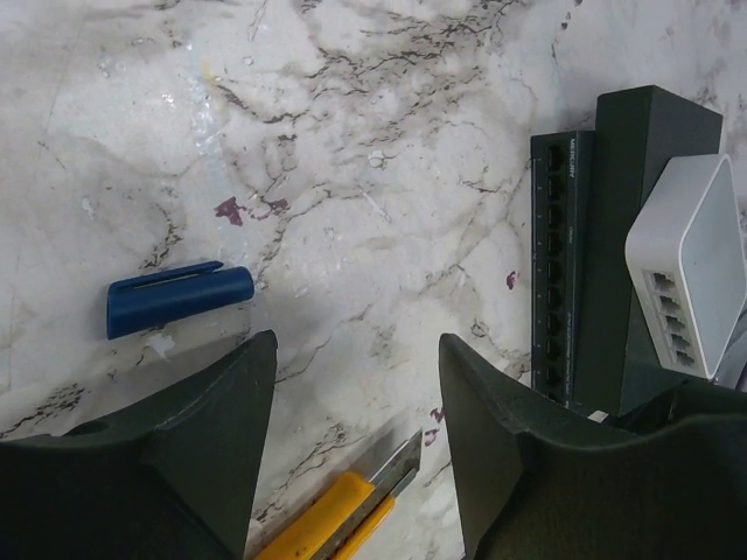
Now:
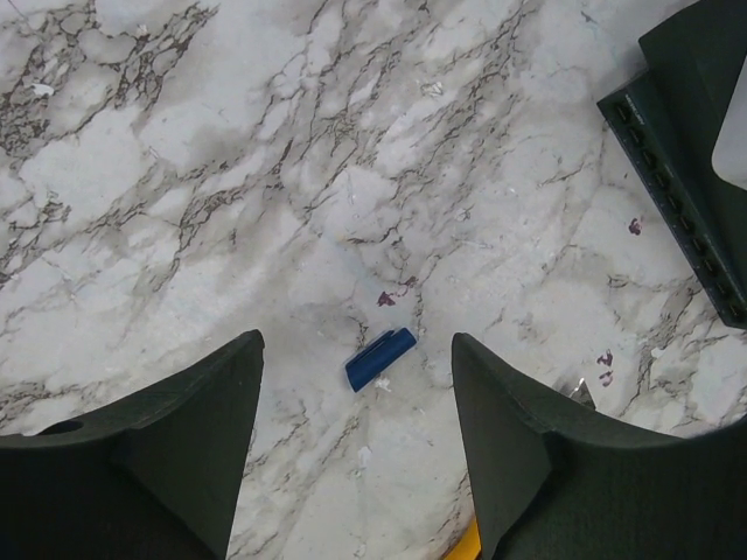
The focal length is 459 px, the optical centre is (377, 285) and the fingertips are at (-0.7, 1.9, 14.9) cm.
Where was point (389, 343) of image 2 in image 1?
[205, 280]
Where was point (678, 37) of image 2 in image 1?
[644, 109]
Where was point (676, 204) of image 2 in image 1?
[553, 273]
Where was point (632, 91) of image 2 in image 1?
[578, 138]
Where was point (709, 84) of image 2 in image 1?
[648, 166]
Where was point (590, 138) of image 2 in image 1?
[514, 166]
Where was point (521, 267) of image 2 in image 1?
[407, 264]
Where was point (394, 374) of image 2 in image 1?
[187, 335]
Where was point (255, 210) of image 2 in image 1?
out of view
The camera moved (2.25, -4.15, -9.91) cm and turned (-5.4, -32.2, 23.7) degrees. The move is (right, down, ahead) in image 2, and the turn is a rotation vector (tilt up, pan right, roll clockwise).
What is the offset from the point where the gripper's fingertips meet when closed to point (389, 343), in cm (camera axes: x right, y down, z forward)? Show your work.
In image 1: (205, 280)
Lens distortion: small
With the camera's turn undone = (205, 280) rotated by (5.4, 32.2, -23.7) degrees = (468, 252)
Parallax in y = 252 - 343 = -91 px
Pixels from centre = 252 - 285 = -33 px
Depth = (focal length * move down - pixels from centre * move ahead) / parallax = (459 * (-4.15) - (-33) * (-9.91)) / (-91) = (-1904.85 - 327.03) / (-91) = -2231.88 / (-91) = 24.5 cm
Right of the camera = (x - centre x) * depth / focal length = (389 - 377) * 24.5 / 459 = 0.6 cm
Down from the camera = (y - centre y) * depth / focal length = (343 - 285) * 24.5 / 459 = 3.1 cm
From the fingertips = (right, down, depth) - fingertips = (0.6, 3.1, 24.5) - (-0.7, 1.9, 14.9) = (1.3, 1.2, 9.6) cm
Between the fingers? no
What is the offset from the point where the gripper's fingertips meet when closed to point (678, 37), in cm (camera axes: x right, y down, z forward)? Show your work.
In image 1: (644, 109)
Lens distortion: small
With the camera's turn undone = (644, 109) rotated by (5.4, 32.2, -23.7) degrees = (1044, -354)
Parallax in y = -354 - 37 = -391 px
Pixels from centre = -354 - 285 = -639 px
Depth = (focal length * move down - pixels from centre * move ahead) / parallax = (459 * (-4.15) - (-639) * (-9.91)) / (-391) = (-1904.85 - 6332.49) / (-391) = -8237.34 / (-391) = 21.1 cm
Right of the camera: about 14.1 cm
Down from the camera: about -11.6 cm
From the fingertips = (right, down, depth) - fingertips = (14.1, -11.6, 21.1) - (-0.7, 1.9, 14.9) = (14.8, -13.5, 6.2) cm
Between the fingers? no
